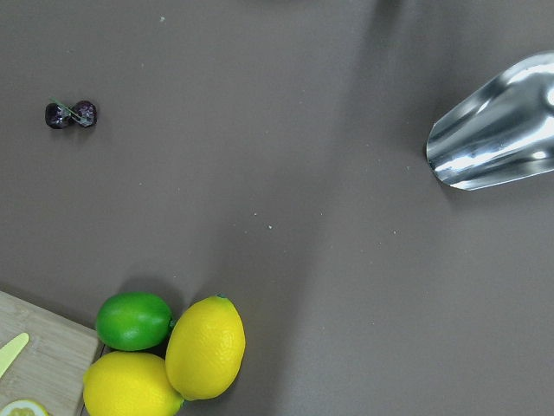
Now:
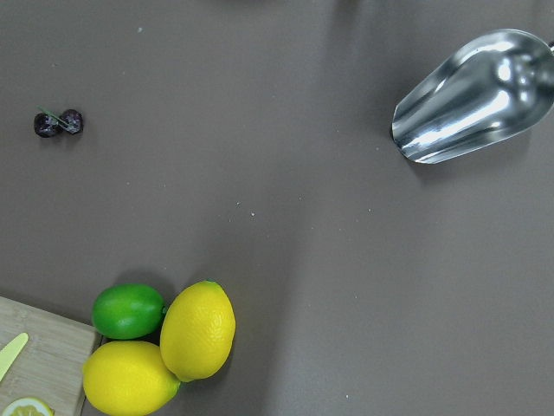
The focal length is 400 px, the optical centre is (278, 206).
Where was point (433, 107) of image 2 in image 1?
[472, 129]
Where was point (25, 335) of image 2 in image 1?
[26, 336]
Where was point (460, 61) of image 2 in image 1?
[507, 82]
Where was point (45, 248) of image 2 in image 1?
[50, 245]
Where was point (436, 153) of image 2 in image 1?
[471, 180]
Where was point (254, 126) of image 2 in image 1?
[277, 133]
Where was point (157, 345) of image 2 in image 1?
[162, 359]
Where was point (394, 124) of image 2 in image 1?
[429, 144]
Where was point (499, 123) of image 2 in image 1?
[543, 153]
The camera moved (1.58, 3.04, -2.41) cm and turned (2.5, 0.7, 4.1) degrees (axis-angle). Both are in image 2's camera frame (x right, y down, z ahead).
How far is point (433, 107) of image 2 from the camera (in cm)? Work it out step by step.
Same point in image 1: (472, 129)
Lens distortion: small
With the camera's turn undone = (472, 129) rotated by (-2.5, -0.7, -4.1) degrees = (459, 134)
Shift in y = 134 − 107 = 27 px
Pixels from centre = 134 − 206 = -72 px
Depth = (focal length × move down − pixels from centre × move ahead) / shift = (400 × 3.04 − (-72) × (-2.41)) / 27 = (1216 − 173.52) / 27 = 1042.48 / 27 = 38.6 cm
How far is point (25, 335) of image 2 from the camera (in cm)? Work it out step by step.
Same point in image 1: (26, 336)
Lens distortion: small
With the camera's turn undone = (26, 336) rotated by (-2.5, -0.7, -4.1) degrees = (26, 375)
Shift in y = 375 − 335 = 40 px
Pixels from centre = 375 − 206 = 169 px
Depth = (focal length × move down − pixels from centre × move ahead) / shift = (400 × 3.04 − 169 × (-2.41)) / 40 = (1216 − (-407.29)) / 40 = 1623.29 / 40 = 40.6 cm
